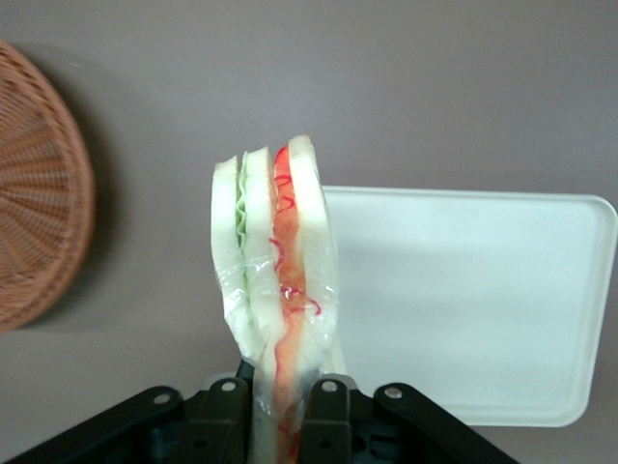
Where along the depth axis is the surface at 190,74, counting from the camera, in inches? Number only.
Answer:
14.5
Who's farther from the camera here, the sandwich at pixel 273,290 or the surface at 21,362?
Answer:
surface at 21,362
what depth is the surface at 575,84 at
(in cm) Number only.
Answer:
37.4
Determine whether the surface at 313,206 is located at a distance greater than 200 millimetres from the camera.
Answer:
Nope
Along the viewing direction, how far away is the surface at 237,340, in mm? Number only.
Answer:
139
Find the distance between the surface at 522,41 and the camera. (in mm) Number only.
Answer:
367
